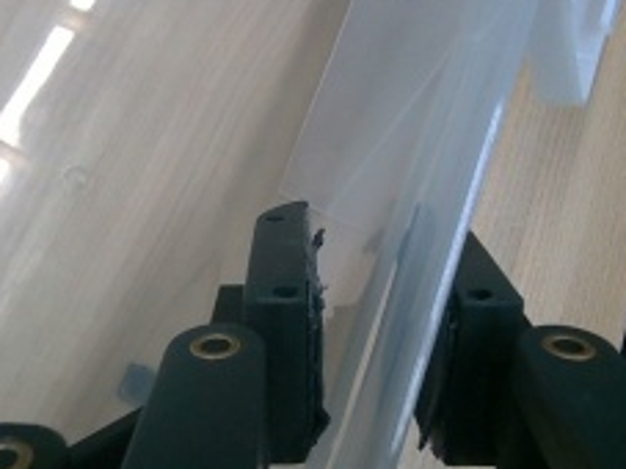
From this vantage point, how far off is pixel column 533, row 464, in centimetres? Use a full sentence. Looking through the camera, pixel column 533, row 464 is about 7.3 centimeters away.
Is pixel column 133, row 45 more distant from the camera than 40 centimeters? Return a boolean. False
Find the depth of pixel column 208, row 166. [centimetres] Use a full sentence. The distance from the camera to pixel column 208, row 166 comes out to 17.6 centimeters.
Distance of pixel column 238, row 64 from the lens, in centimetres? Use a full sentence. The range from the camera to pixel column 238, row 64 is 18.7 centimeters.
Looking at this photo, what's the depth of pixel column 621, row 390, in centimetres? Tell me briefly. The camera depth at pixel column 621, row 390 is 6.5 centimeters.
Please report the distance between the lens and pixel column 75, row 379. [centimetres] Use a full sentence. From the viewpoint of this photo, pixel column 75, row 379 is 15.2 centimeters away.
